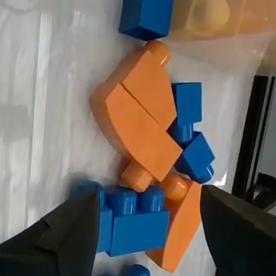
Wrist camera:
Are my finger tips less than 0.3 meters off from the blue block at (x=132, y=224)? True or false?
true
